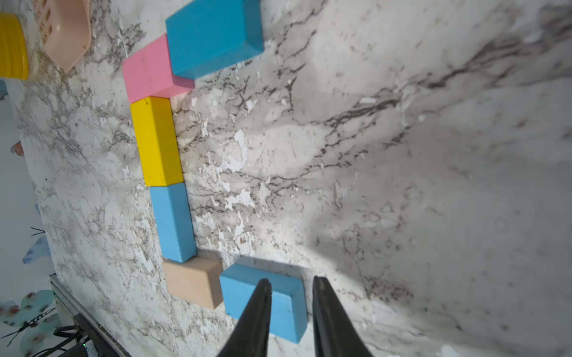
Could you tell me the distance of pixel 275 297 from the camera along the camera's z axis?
0.115 meters

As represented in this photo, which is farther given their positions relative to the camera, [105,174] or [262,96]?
[105,174]

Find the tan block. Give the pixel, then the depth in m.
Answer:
(192,284), 0.153 m

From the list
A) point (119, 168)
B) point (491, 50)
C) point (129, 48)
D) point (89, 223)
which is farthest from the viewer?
point (89, 223)

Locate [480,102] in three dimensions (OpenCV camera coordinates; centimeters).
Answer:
(6.7, -2.4, 6.9)

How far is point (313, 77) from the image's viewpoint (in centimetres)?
9.6

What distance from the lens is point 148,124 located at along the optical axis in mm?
146

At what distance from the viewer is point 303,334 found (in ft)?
0.382

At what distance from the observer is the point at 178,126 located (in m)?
0.153

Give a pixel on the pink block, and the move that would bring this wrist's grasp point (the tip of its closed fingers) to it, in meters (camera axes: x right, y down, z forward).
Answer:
(145, 67), offset (-0.097, -0.120, 0.040)

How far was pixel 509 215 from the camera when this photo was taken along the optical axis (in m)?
0.070

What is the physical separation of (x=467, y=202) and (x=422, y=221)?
0.055 ft

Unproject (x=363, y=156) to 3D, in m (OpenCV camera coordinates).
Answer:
(0.035, -0.009, 0.091)

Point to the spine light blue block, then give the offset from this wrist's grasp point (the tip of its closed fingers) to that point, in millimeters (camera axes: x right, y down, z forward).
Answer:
(173, 222), offset (-87, -18, 57)

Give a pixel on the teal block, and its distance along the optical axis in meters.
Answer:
(214, 36), 0.103 meters

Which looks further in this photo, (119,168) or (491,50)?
(119,168)

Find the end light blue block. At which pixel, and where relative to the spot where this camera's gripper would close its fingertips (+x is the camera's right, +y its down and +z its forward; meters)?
(287,306), offset (0.000, 0.017, 0.016)

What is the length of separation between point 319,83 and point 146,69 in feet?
0.396

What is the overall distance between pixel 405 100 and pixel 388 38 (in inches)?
0.93

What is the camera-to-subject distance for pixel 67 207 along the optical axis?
0.342 m

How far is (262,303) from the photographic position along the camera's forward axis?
7.8cm

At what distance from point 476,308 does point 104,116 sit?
321 mm
